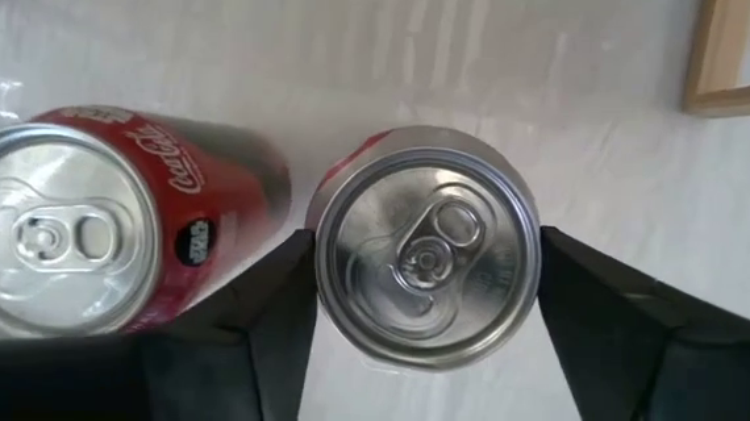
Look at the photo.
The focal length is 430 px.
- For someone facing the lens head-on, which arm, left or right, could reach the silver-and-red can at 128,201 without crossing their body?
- right
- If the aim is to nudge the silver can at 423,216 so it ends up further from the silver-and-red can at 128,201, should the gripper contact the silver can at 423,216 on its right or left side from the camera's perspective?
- left
